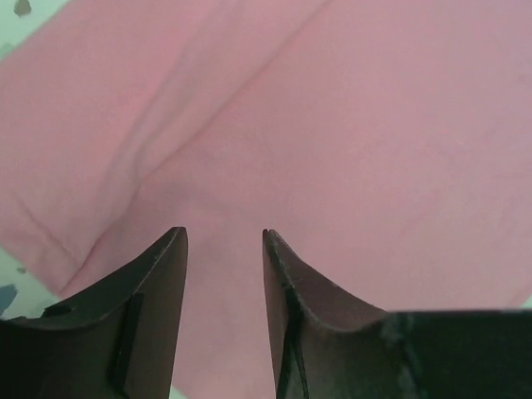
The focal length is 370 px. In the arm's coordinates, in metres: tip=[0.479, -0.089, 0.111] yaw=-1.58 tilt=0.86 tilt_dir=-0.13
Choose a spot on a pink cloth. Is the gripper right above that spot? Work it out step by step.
Pink cloth: at (335, 96)
Spot straight below the gripper: (211, 215)
Gap right in the picture ≈ 0.081 m
Gap up in the picture ≈ 0.078 m
Picture right, in the arm's axes = (cos(yaw), sin(yaw)) = (cos(-1.58), sin(-1.58)) = (-0.009, -1.000)
Picture up, in the arm's axes = (-sin(yaw), cos(yaw)) = (1.000, -0.009)
Move = gap right · picture right + gap up · picture up = 0.081 · (-0.009, -1.000) + 0.078 · (1.000, -0.009) = (0.077, -0.082) m
New position = tip + move = (0.479, -0.089) + (0.077, -0.082) = (0.556, -0.171) m
Length of the move = √(0.077² + (-0.082)²) = 0.112 m
Lined up (within 0.02 m)? 0.112 ≥ 0.02, so no
